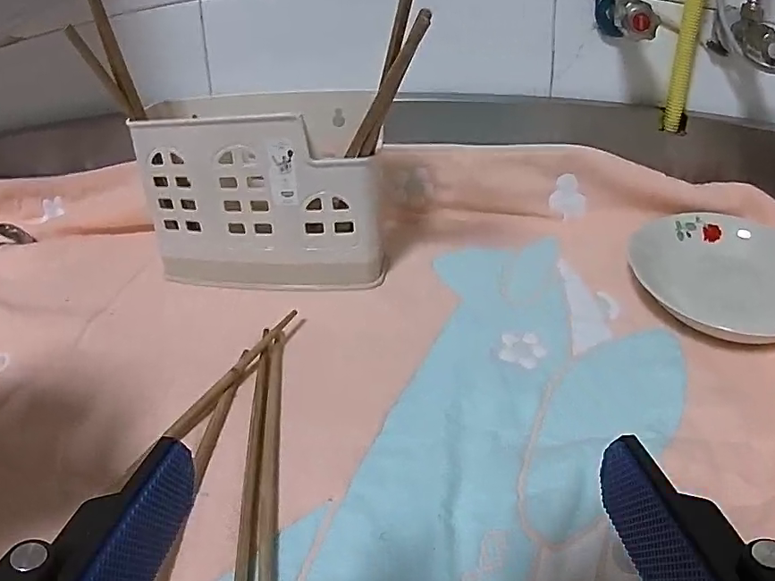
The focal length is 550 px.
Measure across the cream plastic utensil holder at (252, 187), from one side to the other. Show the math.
Physical span ≈ 15.6 cm
Edges: (249, 95), (263, 286)
Apparent span = sqrt((263 - 249)^2 + (286 - 95)^2) = 192 px
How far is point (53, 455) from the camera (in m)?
0.286
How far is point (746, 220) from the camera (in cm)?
43.7
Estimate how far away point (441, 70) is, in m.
0.480
